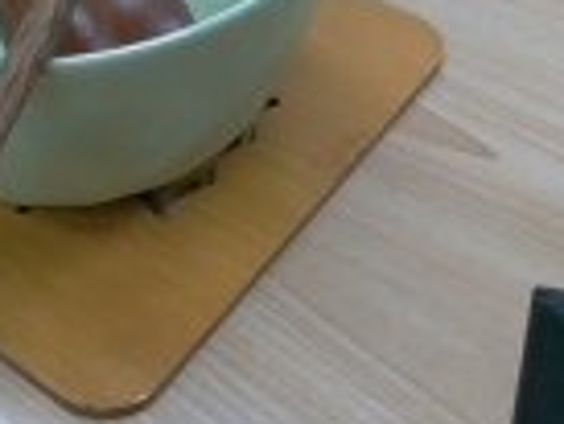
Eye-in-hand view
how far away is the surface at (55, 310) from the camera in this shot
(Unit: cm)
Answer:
About 18 cm.
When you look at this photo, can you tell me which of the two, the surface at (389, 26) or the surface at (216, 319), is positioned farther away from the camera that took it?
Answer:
The surface at (389, 26).
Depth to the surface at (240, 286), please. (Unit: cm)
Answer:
About 19 cm.
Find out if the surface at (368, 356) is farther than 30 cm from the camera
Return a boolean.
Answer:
False
